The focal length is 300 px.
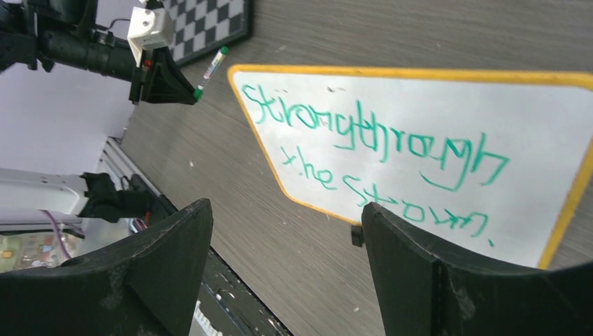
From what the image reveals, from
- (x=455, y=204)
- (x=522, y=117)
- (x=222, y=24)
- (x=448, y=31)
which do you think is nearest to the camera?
(x=522, y=117)

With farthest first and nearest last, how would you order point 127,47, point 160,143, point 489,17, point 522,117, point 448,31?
point 160,143, point 127,47, point 448,31, point 489,17, point 522,117

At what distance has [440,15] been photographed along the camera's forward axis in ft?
1.206

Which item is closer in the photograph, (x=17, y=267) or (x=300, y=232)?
(x=300, y=232)

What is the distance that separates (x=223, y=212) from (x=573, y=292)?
0.543 m

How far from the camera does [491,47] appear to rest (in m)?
0.332

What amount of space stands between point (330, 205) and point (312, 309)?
0.158 m

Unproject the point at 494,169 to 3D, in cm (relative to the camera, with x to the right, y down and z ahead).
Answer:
(14.0, -0.2, 20.8)

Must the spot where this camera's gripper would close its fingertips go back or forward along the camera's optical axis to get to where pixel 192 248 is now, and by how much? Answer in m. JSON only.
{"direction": "back", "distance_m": 0.029}

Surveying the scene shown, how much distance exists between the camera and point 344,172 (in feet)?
1.038

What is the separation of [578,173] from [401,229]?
153 millimetres

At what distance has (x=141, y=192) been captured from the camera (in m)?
0.683

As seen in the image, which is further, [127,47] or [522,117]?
[127,47]

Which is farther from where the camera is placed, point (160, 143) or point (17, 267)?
point (17, 267)

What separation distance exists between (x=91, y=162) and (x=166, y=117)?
358 mm

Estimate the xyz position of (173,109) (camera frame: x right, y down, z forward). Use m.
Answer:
(-0.276, -0.143, 0.694)

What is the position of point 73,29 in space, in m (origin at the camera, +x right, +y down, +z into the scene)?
(-0.279, -0.181, 0.379)

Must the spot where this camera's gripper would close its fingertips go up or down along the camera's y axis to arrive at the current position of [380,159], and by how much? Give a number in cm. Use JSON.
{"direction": "up", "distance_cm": 2.9}

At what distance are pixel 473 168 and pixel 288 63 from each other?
1.197 ft

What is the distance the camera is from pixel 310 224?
443 mm

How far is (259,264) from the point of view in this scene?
49.2cm

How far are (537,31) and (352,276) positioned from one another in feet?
1.124

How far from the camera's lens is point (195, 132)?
63.4 centimetres

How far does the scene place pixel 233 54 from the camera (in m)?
0.588

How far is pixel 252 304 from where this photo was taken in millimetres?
490

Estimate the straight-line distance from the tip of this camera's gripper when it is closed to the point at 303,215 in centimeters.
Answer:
30.8

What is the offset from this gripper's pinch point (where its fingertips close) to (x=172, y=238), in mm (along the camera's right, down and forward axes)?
(-37, 4, -49)
